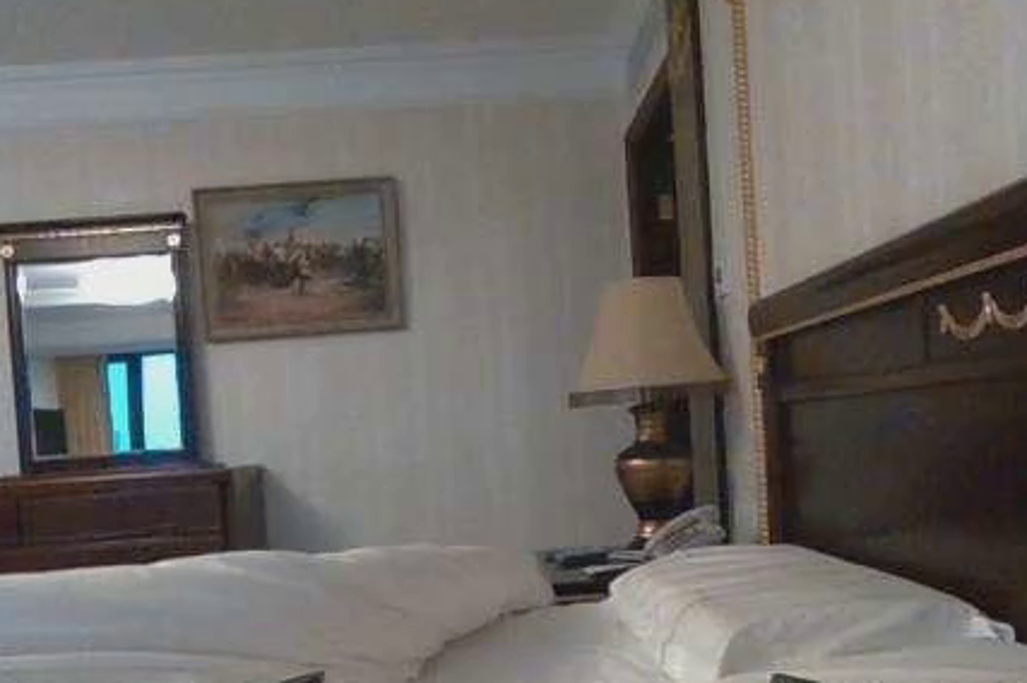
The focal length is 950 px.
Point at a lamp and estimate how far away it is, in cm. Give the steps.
Pixel: (648, 359)
Endpoints: (602, 296), (692, 480)
Apparent span = √((692 - 602)² + (480 - 296)²) = 205 px
Actual span ≈ 54.8 cm
Distance = focal length × actual span / apparent span = 950 × 54.8 / 205 = 254.0 cm
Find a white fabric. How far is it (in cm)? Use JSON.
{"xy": [717, 612], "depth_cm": 130.0}
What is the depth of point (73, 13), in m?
3.227
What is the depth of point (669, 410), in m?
2.574
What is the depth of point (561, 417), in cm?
381.1
